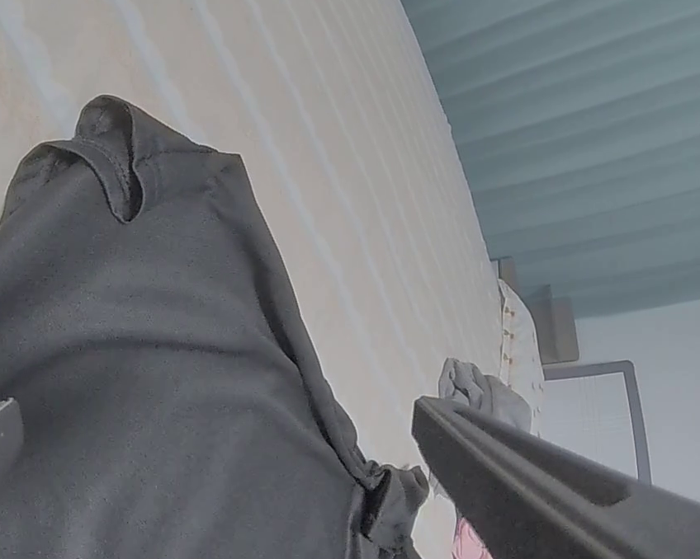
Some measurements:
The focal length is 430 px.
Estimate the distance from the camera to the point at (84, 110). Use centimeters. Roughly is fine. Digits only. 16
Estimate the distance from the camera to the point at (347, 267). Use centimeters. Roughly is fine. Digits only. 41
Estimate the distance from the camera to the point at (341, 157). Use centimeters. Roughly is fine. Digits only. 43
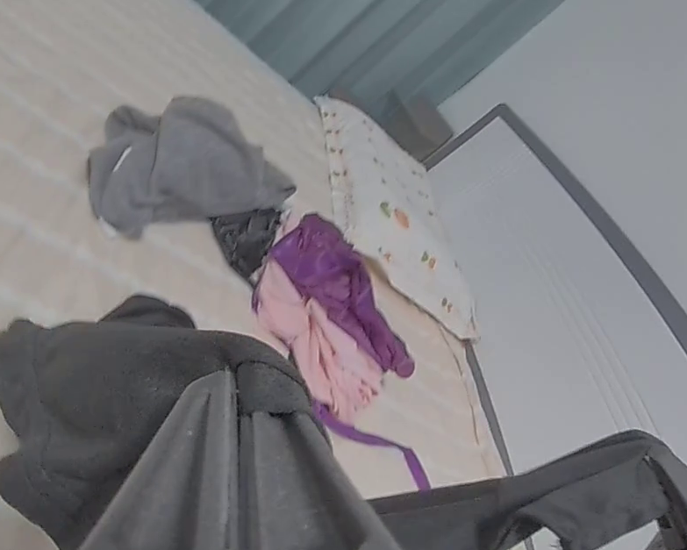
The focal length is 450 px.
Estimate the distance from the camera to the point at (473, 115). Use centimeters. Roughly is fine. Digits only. 159
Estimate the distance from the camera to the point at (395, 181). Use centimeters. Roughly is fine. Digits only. 117
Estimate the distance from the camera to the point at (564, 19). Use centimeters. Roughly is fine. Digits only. 144
